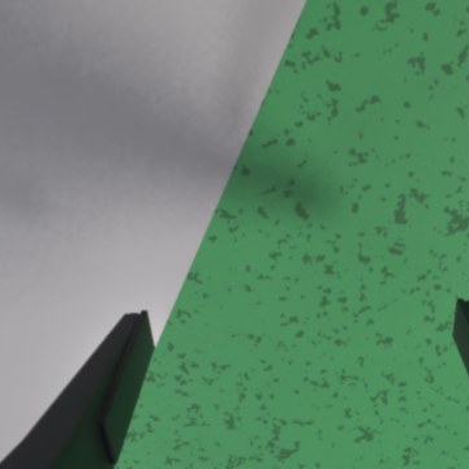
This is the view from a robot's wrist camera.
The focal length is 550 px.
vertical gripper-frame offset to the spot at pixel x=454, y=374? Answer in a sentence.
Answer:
For the arm to point straight at the spot at pixel x=454, y=374, its up/down shift in the gripper's own frame is 42 mm down.
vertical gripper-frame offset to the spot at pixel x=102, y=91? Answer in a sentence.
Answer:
For the arm to point straight at the spot at pixel x=102, y=91, its up/down shift in the gripper's own frame is 36 mm up.
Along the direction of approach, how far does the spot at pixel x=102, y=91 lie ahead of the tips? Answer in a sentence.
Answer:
Measured along the approach axis, the fingertips are short of the spot at pixel x=102, y=91 by 33 mm.
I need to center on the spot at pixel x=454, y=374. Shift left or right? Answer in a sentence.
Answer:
In this image, the spot at pixel x=454, y=374 sits on the gripper's right.
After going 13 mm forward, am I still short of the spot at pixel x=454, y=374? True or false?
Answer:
true
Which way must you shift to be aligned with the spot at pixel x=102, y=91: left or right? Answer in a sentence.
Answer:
The spot at pixel x=102, y=91 is positioned to the gripper's left.
